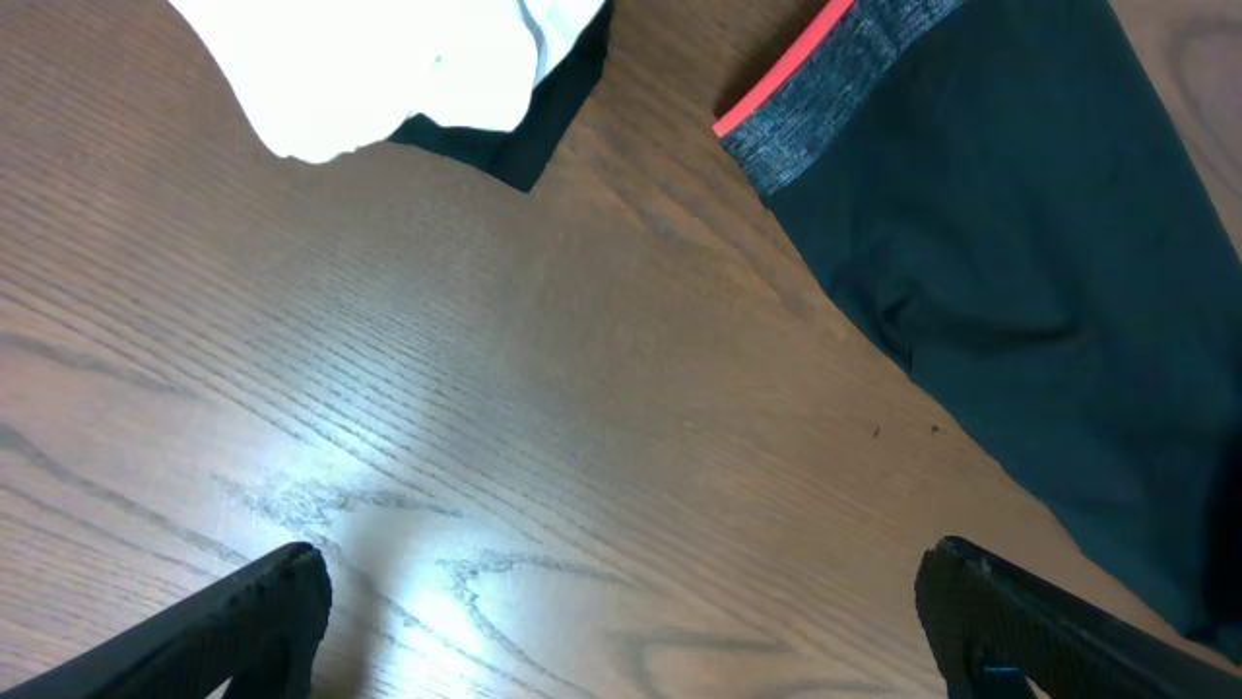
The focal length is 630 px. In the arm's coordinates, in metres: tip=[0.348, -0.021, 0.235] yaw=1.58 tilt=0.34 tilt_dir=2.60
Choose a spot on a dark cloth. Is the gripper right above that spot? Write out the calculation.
Dark cloth: pixel (990, 204)
Where the gripper would land: (539, 338)
Error right in the image ≈ 0.250 m
Error up in the image ≈ 0.074 m
Image right, in the arm's axes = (cos(yaw), sin(yaw)) = (cos(1.58), sin(1.58)) = (-0.009, 1.000)
Image up, in the arm's axes = (-sin(yaw), cos(yaw)) = (-1.000, -0.009)
Move = error right × image right + error up × image up = 0.250 × (-0.009, 1.000) + 0.074 × (-1.000, -0.009) = (-0.076, 0.249) m
Goal = tip + move = (0.348, -0.021) + (-0.076, 0.249) = (0.272, 0.228) m
Distance to move = √((-0.076)² + 0.249²) = 0.260 m
Lined up (within 0.02 m)? 0.260 ≥ 0.02, so no
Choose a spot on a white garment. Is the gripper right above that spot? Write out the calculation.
White garment: pixel (338, 66)
Where the gripper would land: (539, 338)
Error right in the image ≈ -0.079 m
Error up in the image ≈ 0.117 m
Image right, in the arm's axes = (cos(yaw), sin(yaw)) = (cos(1.58), sin(1.58)) = (-0.009, 1.000)
Image up, in the arm's axes = (-sin(yaw), cos(yaw)) = (-1.000, -0.009)
Move = error right × image right + error up × image up = -0.079 × (-0.009, 1.000) + 0.117 × (-1.000, -0.009) = (-0.116, -0.080) m
Goal = tip + move = (0.348, -0.021) + (-0.116, -0.080) = (0.232, -0.101) m
Distance to move = √((-0.116)² + (-0.080)²) = 0.141 m
Lined up (within 0.02 m)? 0.141 ≥ 0.02, so no
